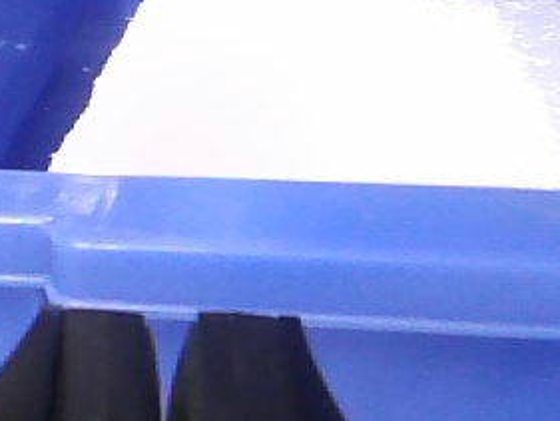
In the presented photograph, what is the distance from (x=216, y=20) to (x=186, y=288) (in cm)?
39.5

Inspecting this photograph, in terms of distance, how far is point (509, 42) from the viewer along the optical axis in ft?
1.572

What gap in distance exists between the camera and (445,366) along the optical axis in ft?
0.561

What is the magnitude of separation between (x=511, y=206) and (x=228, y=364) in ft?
0.268

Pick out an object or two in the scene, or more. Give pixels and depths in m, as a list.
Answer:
- blue crate [120,226]: 0.153 m
- white slab [423,86]: 0.429 m

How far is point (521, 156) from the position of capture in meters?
0.377

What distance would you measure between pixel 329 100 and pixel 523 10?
0.513 ft

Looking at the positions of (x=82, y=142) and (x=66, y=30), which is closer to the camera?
(x=82, y=142)

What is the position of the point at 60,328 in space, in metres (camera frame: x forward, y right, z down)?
(0.104, -0.023, 0.013)

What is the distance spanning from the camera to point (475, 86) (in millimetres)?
428

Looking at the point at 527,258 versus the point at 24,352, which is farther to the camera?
the point at 527,258

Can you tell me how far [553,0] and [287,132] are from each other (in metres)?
0.239

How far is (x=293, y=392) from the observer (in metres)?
0.096

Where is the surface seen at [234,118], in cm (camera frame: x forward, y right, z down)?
(40.1, -1.8, -3.7)

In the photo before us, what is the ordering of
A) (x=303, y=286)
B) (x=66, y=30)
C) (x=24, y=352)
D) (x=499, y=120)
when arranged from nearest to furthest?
1. (x=24, y=352)
2. (x=303, y=286)
3. (x=499, y=120)
4. (x=66, y=30)

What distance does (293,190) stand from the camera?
169 millimetres

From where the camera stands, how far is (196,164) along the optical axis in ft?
1.218

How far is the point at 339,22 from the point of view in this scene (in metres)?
0.519
